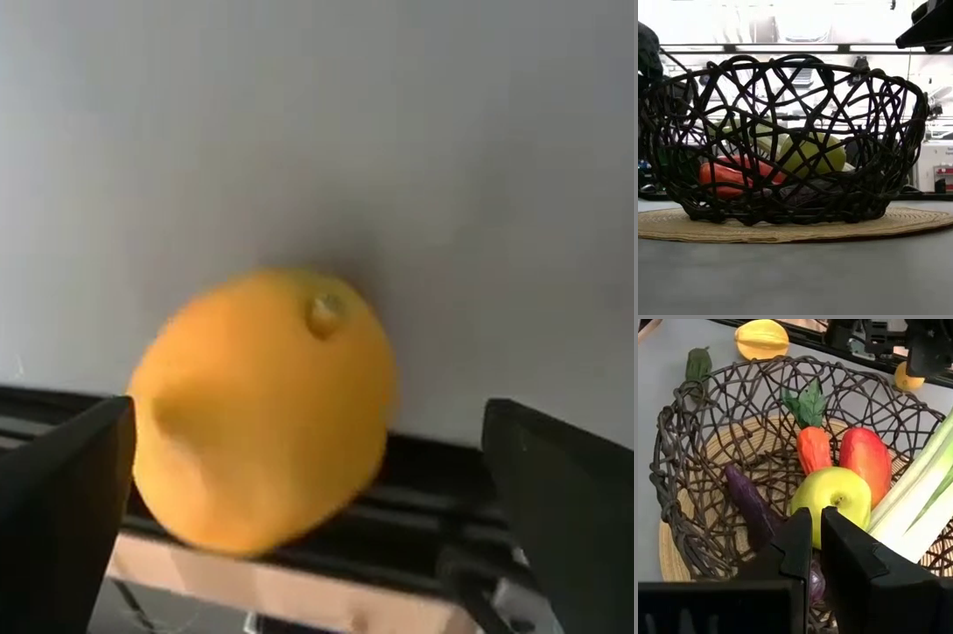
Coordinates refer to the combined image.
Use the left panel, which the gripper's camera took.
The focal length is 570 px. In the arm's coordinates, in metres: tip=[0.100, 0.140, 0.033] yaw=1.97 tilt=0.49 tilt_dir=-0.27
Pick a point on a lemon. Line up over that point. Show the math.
Lemon: at (263, 408)
Going straight down, the gripper lands at: (312, 421)
Gap right in the image ≈ -0.009 m
Gap up in the image ≈ 0.004 m
Image right, in the arm's axes = (cos(yaw), sin(yaw)) = (cos(1.97), sin(1.97)) = (-0.389, 0.921)
Image up, in the arm's axes = (-sin(yaw), cos(yaw)) = (-0.921, -0.389)
Move = gap right * image right + gap up * image up = -0.009 * (-0.389, 0.921) + 0.004 * (-0.921, -0.389) = (0.000, -0.010) m
Target = tip + move = (0.100, 0.140) + (0.000, -0.010) = (0.100, 0.130) m
Length of the move = sqrt(0.000^2 + (-0.010)^2) = 0.010 m
Already lined up (within 0.02 m)? 0.010 < 0.02, so yes
